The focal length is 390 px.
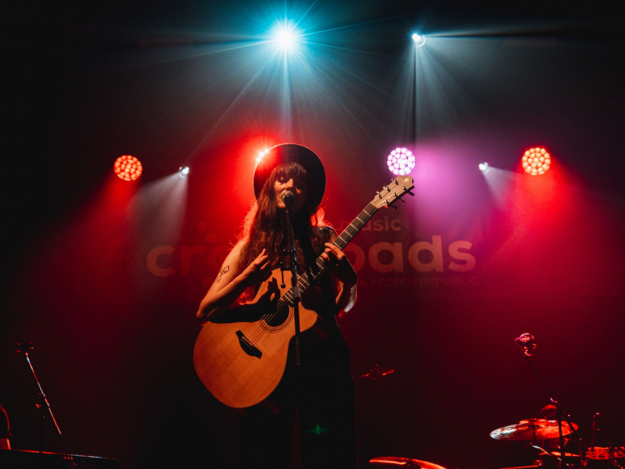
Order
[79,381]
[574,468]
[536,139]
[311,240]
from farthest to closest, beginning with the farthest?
1. [536,139]
2. [79,381]
3. [574,468]
4. [311,240]

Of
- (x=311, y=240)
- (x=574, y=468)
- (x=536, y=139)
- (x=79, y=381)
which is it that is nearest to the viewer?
(x=311, y=240)

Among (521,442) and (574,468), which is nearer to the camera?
(574,468)

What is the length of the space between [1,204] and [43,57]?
2355 millimetres

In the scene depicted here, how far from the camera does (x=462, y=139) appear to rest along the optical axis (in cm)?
663

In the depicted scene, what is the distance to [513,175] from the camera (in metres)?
6.54

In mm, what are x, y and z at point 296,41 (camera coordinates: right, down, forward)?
(-252, -2976, 6002)

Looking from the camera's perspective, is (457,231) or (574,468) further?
(457,231)

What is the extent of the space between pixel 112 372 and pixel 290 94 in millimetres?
5131

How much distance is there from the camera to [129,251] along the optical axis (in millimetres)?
6007

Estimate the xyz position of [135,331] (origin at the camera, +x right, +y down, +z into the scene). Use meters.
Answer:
(-2.67, 1.46, 5.80)

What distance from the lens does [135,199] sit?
6199mm

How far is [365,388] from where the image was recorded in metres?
5.75

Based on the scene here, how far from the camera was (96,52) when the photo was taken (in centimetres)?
580

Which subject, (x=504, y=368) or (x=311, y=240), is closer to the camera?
(x=311, y=240)

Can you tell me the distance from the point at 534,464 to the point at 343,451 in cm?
523

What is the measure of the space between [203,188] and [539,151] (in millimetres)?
5540

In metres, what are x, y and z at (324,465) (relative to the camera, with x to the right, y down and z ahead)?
(0.05, 1.03, 1.75)

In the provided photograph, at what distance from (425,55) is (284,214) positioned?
17.1 feet

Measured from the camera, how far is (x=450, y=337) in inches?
236

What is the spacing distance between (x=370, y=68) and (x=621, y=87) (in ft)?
13.6

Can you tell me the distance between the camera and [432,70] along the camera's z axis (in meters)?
6.45

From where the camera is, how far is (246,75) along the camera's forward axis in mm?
6306
